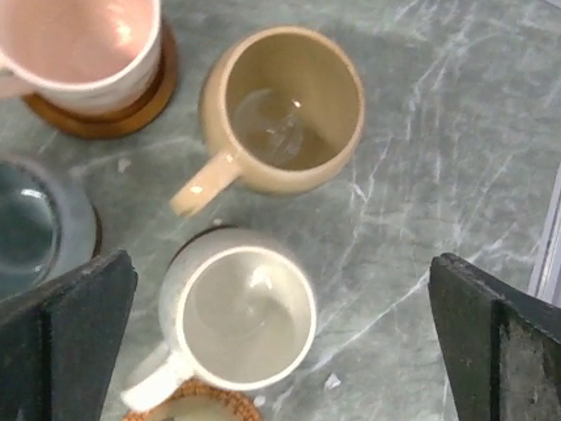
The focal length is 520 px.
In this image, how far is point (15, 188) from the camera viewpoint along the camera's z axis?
13.10 inches

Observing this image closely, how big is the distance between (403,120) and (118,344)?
12.55 inches

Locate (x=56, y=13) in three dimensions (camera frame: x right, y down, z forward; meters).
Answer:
(-0.135, -0.119, 0.311)

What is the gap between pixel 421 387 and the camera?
40.2 centimetres

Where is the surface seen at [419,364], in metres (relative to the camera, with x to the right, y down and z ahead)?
(0.109, 0.121, 0.403)

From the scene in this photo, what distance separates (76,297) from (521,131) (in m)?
0.410

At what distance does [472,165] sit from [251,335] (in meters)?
0.225

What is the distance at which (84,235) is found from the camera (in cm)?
29.1

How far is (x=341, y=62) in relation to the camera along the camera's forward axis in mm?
295

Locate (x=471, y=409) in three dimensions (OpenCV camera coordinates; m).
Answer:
(0.043, 0.045, 0.114)

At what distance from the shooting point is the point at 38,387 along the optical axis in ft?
0.327

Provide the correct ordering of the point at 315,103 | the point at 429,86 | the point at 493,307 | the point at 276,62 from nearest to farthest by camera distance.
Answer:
the point at 493,307 → the point at 276,62 → the point at 315,103 → the point at 429,86

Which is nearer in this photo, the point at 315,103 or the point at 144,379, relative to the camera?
the point at 144,379

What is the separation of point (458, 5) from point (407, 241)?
202 millimetres

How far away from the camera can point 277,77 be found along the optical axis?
344mm

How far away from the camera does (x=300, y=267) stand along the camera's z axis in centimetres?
29.2

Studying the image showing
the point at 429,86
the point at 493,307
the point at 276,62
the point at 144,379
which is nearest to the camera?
the point at 493,307

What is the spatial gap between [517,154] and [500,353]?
374 millimetres

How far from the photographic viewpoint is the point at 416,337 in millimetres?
403

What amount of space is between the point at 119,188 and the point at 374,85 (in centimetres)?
20.8

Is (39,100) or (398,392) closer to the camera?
(39,100)

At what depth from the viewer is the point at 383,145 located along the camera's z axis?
40.2cm

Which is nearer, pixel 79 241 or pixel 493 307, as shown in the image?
pixel 493 307
